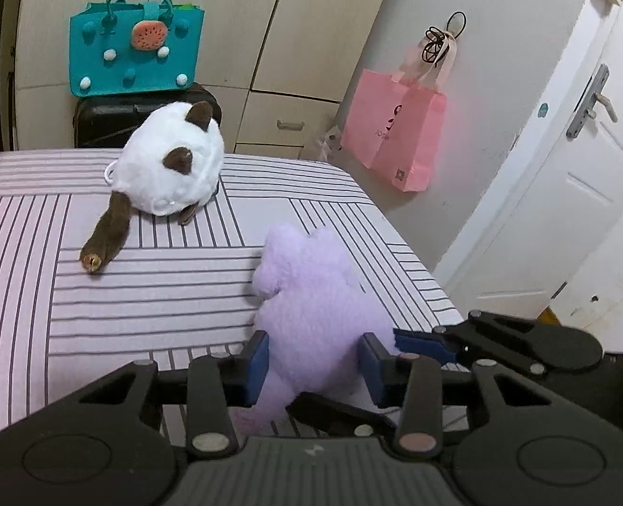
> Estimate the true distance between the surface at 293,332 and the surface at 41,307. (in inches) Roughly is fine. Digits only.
5
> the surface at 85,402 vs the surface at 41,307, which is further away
surface at 41,307
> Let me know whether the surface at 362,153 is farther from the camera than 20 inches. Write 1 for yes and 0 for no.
1
